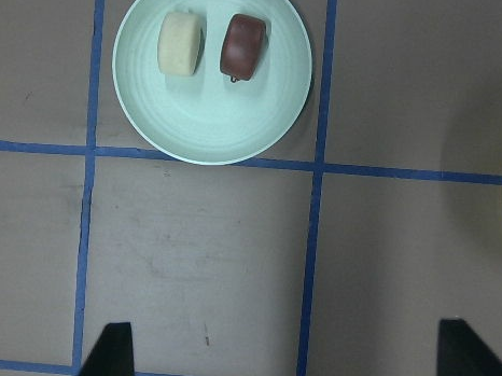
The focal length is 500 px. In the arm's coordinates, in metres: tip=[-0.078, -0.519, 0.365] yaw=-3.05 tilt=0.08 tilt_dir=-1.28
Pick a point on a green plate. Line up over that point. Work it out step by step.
Green plate: at (203, 119)
Where the gripper would land: (260, 197)
Offset right in the picture: about -0.061 m
Offset up in the picture: about 0.084 m
Picture right, in the arm's axes = (cos(yaw), sin(yaw)) = (cos(-3.05), sin(-3.05)) = (-0.996, -0.091)
Picture up, in the arm's axes = (-sin(yaw), cos(yaw)) = (0.091, -0.996)
Move = offset right * picture right + offset up * picture up = -0.061 * (-0.996, -0.091) + 0.084 * (0.091, -0.996) = (0.068, -0.078) m
New position = tip + move = (-0.078, -0.519) + (0.068, -0.078) = (-0.010, -0.597) m
Distance to move = sqrt(0.068^2 + (-0.078)^2) = 0.103 m
Lined up already (within 0.02 m)? 0.103 >= 0.02, so no
